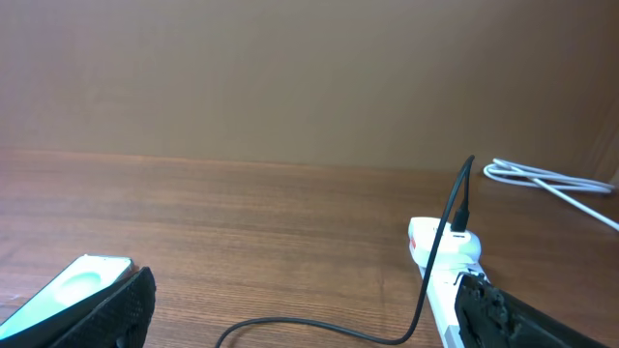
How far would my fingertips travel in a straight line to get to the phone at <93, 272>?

About 13.7 inches.

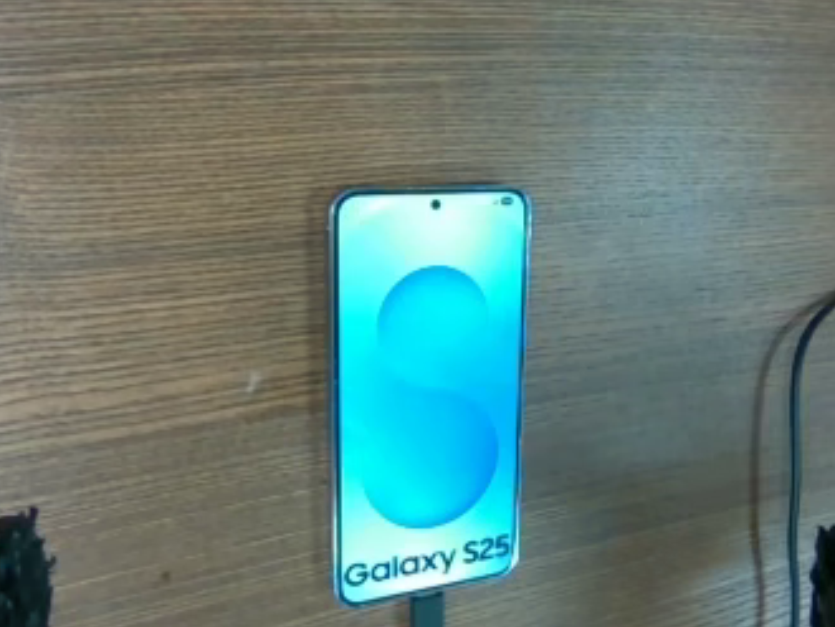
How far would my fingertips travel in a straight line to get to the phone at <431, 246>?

About 7.2 inches.

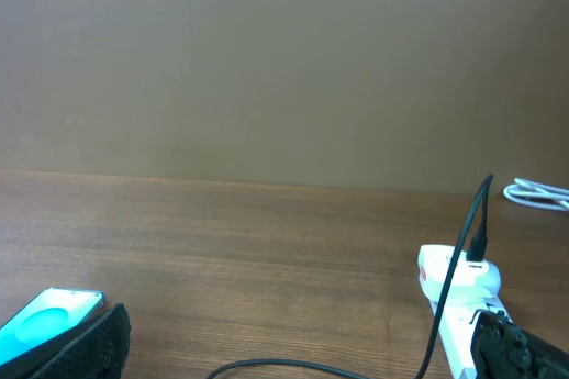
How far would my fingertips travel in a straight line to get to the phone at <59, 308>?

About 13.7 inches.

